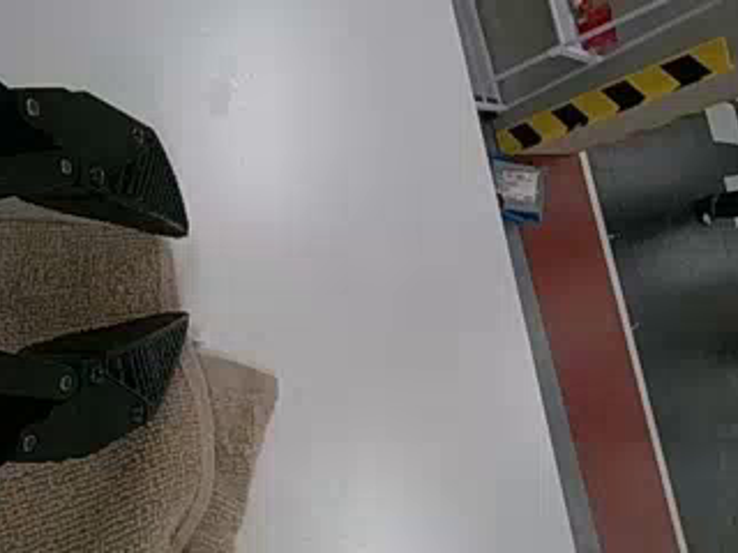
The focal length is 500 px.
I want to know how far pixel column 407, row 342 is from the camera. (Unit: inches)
~12 in
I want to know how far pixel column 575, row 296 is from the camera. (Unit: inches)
~93 in
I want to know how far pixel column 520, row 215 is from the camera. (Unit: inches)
~77 in
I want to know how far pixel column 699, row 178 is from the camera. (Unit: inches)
~183 in
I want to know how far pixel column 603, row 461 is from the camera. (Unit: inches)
~88 in
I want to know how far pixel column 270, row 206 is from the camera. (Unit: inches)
~10 in
